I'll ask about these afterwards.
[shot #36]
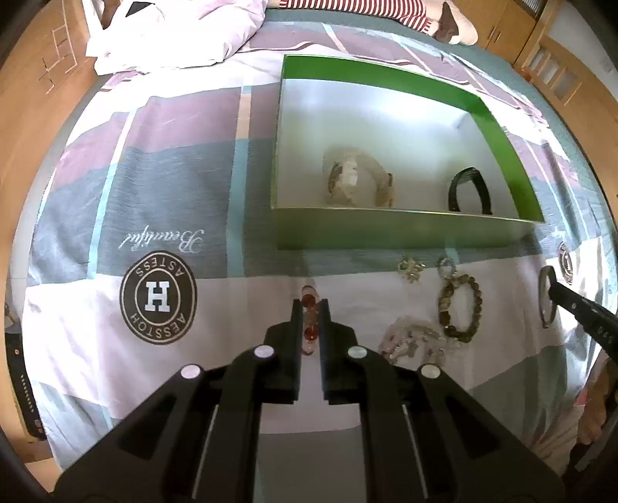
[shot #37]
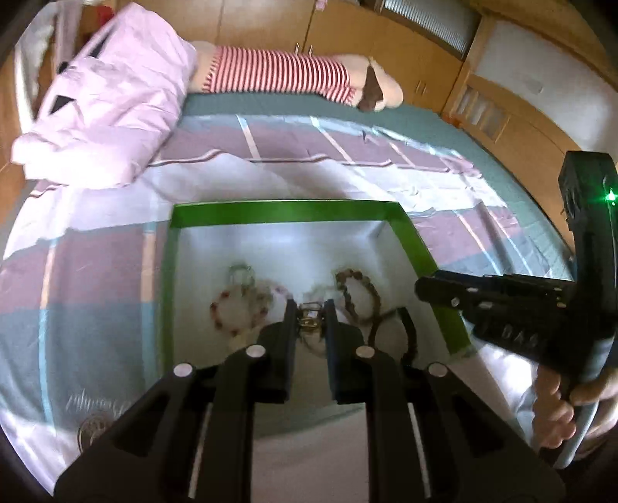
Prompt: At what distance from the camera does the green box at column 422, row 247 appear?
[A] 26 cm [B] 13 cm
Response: [A] 26 cm

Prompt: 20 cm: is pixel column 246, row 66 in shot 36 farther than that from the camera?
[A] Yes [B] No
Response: [A] Yes

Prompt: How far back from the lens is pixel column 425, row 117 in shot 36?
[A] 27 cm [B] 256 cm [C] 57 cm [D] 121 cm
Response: [A] 27 cm

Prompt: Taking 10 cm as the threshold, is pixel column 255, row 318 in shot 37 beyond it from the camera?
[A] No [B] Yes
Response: [B] Yes

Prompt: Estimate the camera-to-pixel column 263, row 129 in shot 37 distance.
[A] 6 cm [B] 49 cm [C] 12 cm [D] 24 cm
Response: [B] 49 cm

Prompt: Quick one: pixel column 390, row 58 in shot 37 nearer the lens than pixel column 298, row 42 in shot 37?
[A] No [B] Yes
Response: [A] No

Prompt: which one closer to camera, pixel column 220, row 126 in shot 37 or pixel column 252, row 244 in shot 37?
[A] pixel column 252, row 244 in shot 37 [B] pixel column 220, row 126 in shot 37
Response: [A] pixel column 252, row 244 in shot 37

